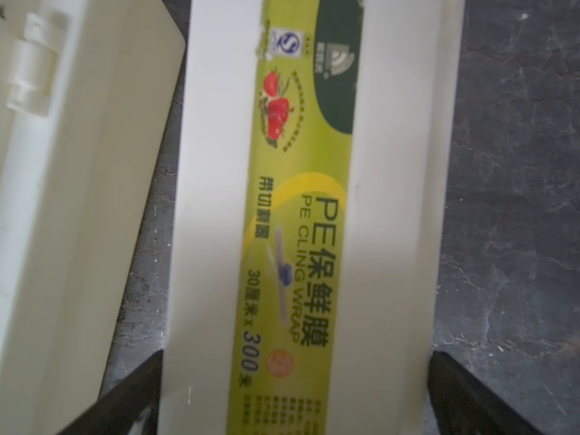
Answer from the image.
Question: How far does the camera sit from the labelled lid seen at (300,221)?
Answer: 0.081m.

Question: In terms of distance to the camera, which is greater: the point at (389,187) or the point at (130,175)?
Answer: The point at (130,175).

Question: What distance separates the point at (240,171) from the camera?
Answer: 0.082m.

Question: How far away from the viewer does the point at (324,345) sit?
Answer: 0.083m.

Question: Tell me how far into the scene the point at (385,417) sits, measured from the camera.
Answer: 0.083m.

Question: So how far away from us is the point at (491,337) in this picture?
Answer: 0.163m.

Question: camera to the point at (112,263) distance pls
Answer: 0.150m.

